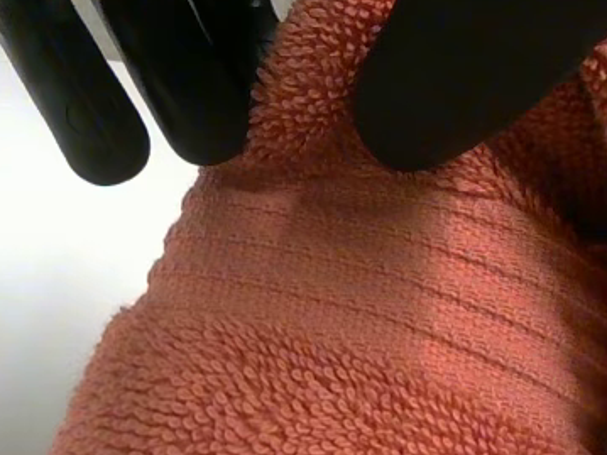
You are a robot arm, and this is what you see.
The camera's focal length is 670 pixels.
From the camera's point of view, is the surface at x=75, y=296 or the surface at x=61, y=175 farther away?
surface at x=61, y=175
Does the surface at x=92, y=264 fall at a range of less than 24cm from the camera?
nope
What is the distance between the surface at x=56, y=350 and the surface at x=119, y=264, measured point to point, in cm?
7.0
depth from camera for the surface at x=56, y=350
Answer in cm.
25.9
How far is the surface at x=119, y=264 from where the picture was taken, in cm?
32.2
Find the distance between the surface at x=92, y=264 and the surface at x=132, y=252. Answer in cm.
2.3
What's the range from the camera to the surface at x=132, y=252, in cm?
33.4
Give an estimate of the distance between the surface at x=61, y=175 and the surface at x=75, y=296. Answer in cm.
13.0
